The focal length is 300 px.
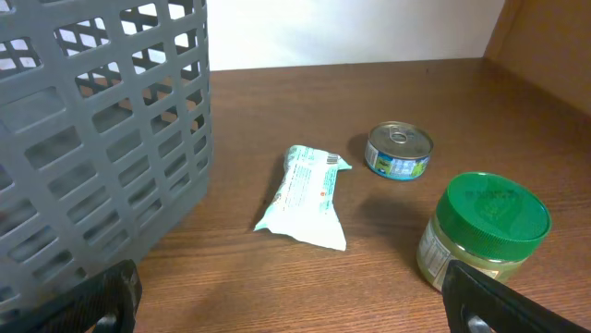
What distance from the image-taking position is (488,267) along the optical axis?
20.6 centimetres

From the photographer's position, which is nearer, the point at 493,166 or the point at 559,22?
the point at 493,166

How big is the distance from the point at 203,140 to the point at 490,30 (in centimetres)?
66.4

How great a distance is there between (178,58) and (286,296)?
0.198 meters

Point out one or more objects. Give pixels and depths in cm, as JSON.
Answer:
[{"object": "pouch", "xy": [309, 196], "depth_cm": 28.3}, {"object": "jar", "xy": [480, 230], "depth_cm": 19.4}]

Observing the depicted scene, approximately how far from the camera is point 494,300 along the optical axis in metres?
0.071

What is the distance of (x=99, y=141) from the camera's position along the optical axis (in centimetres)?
17.2

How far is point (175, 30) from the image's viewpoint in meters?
0.195

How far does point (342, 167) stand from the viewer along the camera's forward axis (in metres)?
0.335

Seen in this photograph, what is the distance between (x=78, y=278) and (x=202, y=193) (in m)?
0.135

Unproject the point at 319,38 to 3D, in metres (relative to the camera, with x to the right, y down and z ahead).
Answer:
(0.053, -0.247, 0.580)

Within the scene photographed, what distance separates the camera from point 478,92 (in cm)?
52.8

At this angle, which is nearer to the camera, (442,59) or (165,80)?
(165,80)

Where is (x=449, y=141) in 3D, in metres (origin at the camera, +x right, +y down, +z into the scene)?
(0.217, -0.034, 0.413)

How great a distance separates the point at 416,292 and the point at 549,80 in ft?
1.742

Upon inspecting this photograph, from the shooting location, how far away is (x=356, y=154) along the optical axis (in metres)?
0.387

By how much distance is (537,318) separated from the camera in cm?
6.1

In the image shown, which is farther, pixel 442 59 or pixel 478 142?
pixel 442 59
